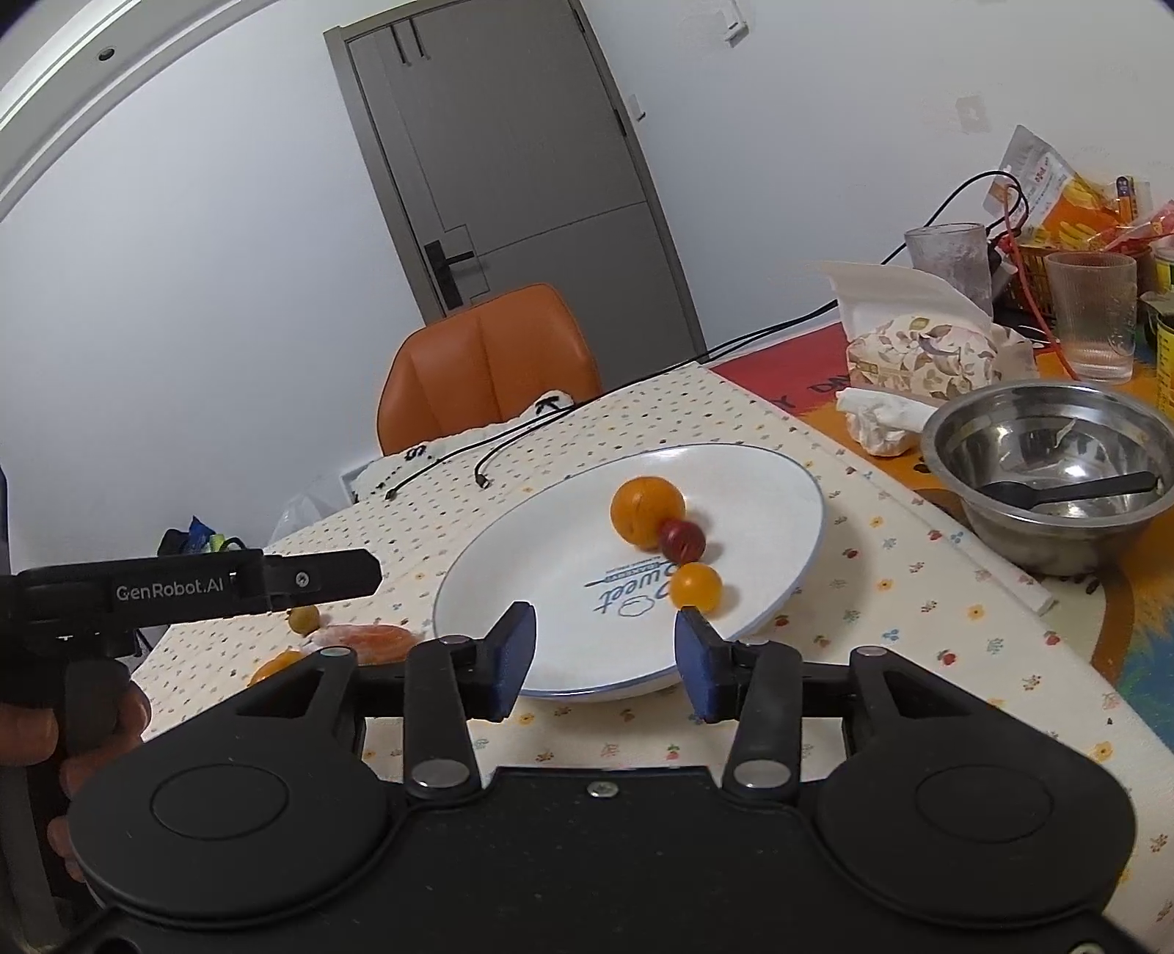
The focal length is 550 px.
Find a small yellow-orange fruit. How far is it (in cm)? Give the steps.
Location: (694, 585)
Edge pixels: (670, 580), (722, 593)
Span in the image = √((722 − 670)² + (593 − 580)²) = 54 px
True span ≈ 2.5 cm
Depth = focal length × true span ÷ span in the image = 550 × 2.5 ÷ 54 = 25.5 cm
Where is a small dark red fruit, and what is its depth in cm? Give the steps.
Location: (682, 540)
Edge pixels: (658, 542), (706, 542)
Span in the image = 706 − 658 = 48 px
True span ≈ 2.6 cm
Depth = focal length × true span ÷ span in the image = 550 × 2.6 ÷ 48 = 29.8 cm
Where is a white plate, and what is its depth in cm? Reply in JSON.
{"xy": [777, 507], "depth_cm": 28.1}
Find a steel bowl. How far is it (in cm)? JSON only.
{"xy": [1056, 478], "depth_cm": 22.0}
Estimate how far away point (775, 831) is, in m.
0.047
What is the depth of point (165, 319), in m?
1.457
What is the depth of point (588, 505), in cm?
36.3
